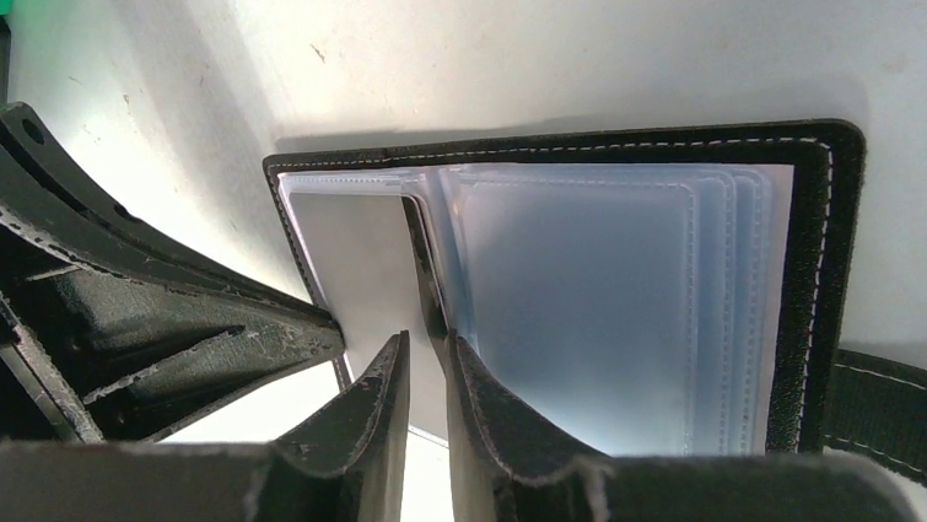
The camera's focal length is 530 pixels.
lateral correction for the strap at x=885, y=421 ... right
